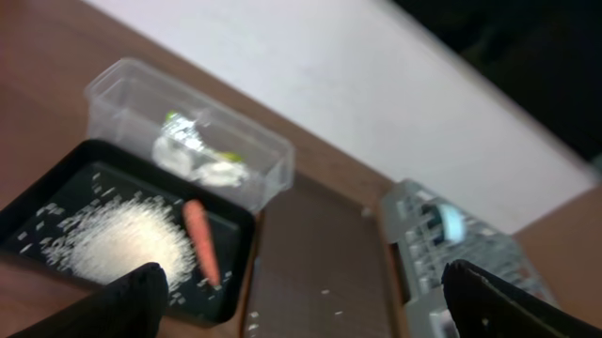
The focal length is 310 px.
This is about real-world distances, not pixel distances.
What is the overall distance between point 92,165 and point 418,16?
71.4 cm

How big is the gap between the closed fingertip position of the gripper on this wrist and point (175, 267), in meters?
0.369

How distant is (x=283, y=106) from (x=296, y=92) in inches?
2.17

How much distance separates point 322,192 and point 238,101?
0.315 meters

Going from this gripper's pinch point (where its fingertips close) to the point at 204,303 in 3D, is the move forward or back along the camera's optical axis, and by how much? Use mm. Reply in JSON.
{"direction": "forward", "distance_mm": 302}

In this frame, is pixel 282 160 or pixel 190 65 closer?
pixel 282 160

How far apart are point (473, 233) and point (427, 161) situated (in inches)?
10.15

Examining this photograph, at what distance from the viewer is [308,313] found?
0.478 metres

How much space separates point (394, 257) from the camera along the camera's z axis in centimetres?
70.3

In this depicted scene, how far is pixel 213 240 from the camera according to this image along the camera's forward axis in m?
0.466

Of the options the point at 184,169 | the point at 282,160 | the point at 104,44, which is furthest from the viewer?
the point at 104,44

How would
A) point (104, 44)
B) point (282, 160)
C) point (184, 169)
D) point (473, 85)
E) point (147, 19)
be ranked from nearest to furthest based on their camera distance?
point (184, 169) → point (282, 160) → point (104, 44) → point (147, 19) → point (473, 85)

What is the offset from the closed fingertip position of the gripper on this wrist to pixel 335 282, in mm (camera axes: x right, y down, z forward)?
(59, 171, 458)

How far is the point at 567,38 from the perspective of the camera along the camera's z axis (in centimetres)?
72.0

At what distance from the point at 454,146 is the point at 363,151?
10.64 inches

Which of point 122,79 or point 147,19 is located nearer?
point 122,79

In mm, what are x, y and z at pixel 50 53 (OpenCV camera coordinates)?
(-450, -207, 537)

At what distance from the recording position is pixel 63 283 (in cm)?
32.9

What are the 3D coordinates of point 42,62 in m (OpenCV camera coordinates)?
(-0.443, -0.182, 0.513)

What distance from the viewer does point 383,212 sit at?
0.803m

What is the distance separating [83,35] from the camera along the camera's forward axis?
61.5 centimetres

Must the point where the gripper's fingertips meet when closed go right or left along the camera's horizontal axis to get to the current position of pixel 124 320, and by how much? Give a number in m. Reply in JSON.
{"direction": "left", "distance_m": 0.045}

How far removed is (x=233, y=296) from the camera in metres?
0.422

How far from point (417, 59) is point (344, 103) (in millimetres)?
208

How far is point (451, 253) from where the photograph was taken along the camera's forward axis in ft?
2.592

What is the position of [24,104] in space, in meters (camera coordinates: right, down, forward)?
(-0.409, -0.095, 0.444)

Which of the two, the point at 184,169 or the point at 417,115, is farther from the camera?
the point at 417,115
